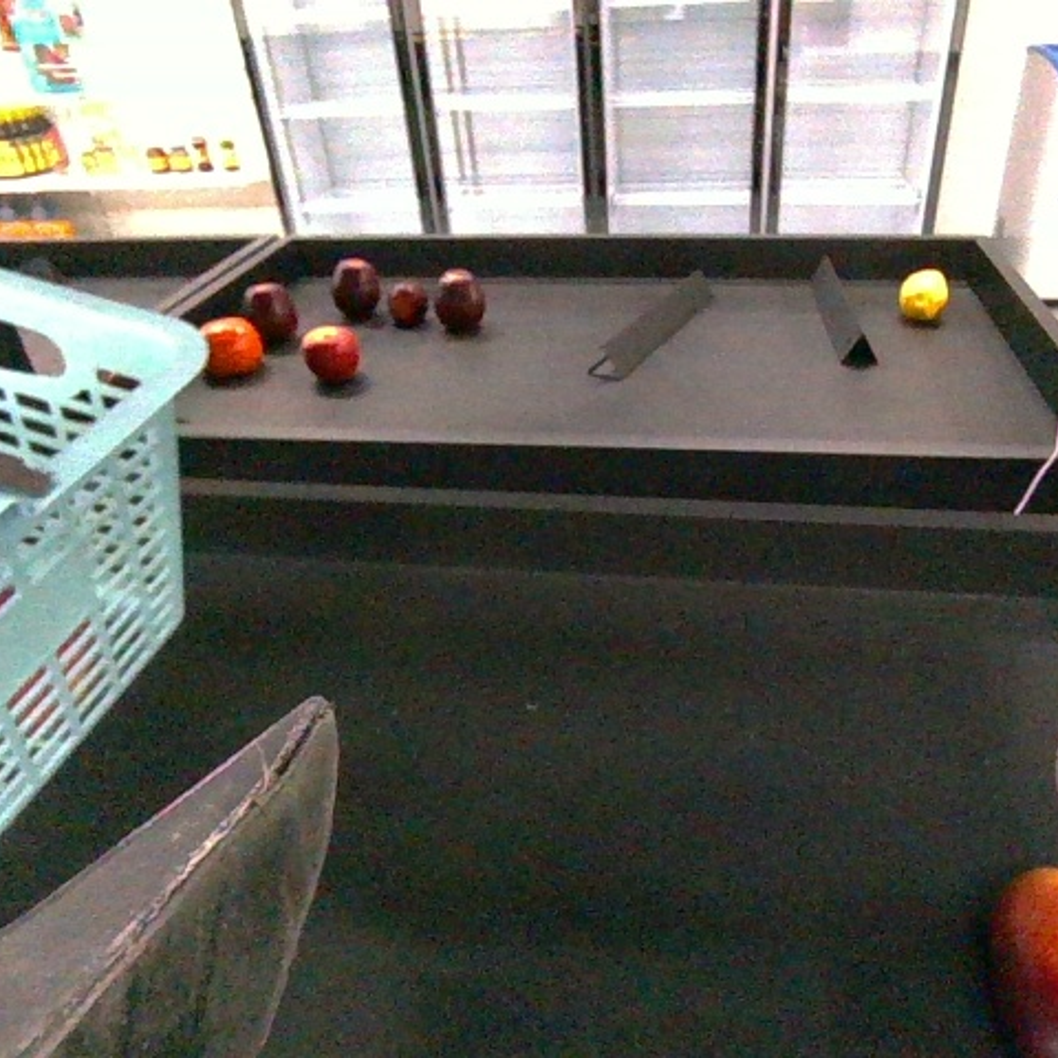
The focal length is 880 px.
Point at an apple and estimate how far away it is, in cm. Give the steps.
Position in the image: (327, 347)
Endpoints: (327, 327), (336, 384)
Size in pixels = sqrt((336 - 327)**2 + (384 - 327)**2) = 58 px
True size ~ 7.6 cm
Depth = focal length * true size / size in pixels = 880 * 7.6 / 58 = 115.3 cm
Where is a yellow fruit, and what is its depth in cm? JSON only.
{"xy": [924, 296], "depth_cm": 128.3}
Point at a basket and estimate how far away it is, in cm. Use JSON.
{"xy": [54, 594], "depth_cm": 39.6}
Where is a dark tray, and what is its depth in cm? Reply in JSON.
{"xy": [699, 770], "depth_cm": 62.3}
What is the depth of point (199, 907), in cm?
7.2
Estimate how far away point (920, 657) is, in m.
0.717
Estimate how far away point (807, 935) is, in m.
0.513
